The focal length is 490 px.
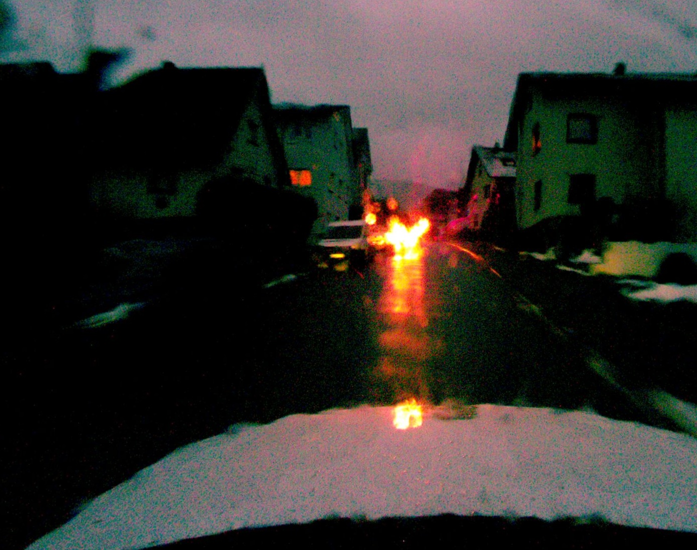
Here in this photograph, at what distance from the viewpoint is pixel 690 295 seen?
314 inches

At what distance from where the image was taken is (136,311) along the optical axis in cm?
547

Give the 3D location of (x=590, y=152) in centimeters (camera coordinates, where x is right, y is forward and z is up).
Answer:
(1085, 1995, 538)

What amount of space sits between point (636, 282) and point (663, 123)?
11874 millimetres

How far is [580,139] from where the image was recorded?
20099mm

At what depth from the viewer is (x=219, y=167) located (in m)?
19.7

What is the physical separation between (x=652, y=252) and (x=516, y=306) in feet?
20.4

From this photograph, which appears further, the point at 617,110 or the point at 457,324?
the point at 617,110

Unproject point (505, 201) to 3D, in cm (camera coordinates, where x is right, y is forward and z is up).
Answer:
(1443, 4258, 661)

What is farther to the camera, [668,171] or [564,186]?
[564,186]

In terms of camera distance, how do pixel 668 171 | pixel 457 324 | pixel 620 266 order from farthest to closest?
1. pixel 668 171
2. pixel 620 266
3. pixel 457 324

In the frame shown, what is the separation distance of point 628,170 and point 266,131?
1682 centimetres

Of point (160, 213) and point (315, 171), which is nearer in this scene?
point (160, 213)

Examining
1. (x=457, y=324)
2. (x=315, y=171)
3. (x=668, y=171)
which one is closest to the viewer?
(x=457, y=324)

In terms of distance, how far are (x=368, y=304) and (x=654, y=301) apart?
522 cm

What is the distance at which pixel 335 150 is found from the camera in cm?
3421

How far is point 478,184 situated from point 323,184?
1124 inches

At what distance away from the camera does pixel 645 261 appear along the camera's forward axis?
1191cm

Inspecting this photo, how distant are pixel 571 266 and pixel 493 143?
145 ft

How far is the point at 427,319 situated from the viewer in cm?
776

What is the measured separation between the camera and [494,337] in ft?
21.1

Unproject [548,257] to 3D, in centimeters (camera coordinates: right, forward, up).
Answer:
(784, 1808, 62)

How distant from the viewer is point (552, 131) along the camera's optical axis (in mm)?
20256
